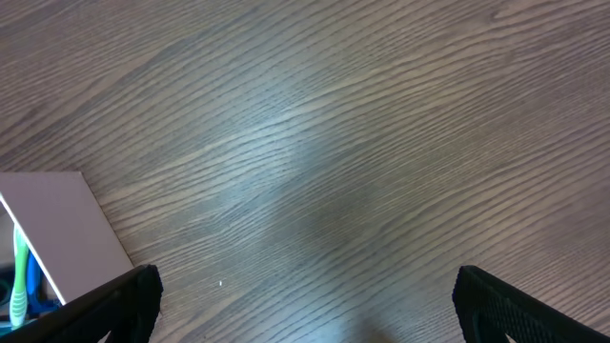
**What is the depth value of pixel (122,233)? In inches, please. Return JSON.**
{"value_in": 13.4}

**I want to know how far pixel (334,244) is from the camera. In inches, please. Return JSON.**
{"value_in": 13.8}

**Estimate the true distance between pixel (235,50) and pixel (334,244). In inches, please. Return JSON.**
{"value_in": 9.6}

